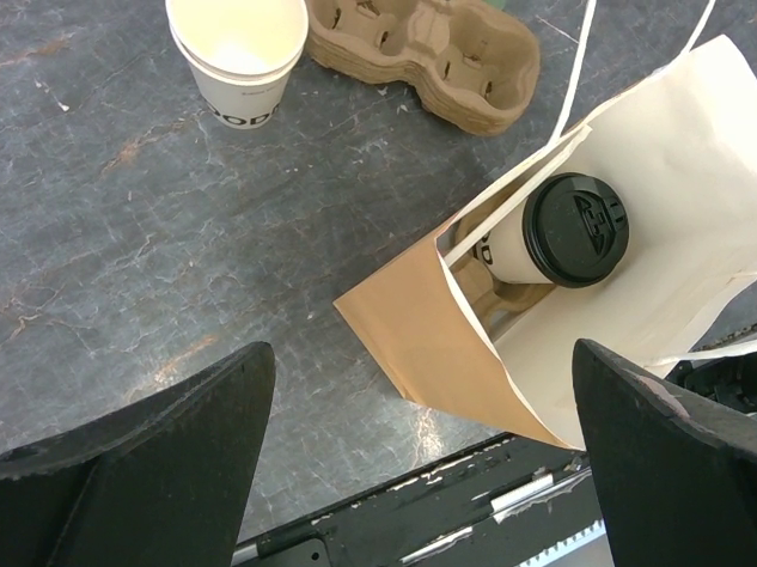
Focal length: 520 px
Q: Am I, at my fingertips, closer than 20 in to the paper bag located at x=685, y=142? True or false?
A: True.
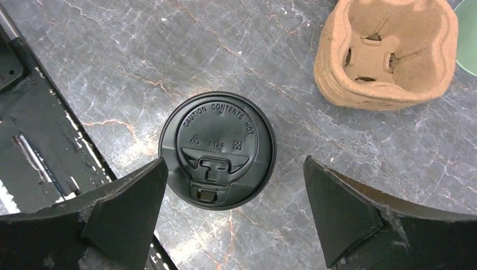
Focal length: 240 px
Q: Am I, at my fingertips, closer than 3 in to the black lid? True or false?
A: True.
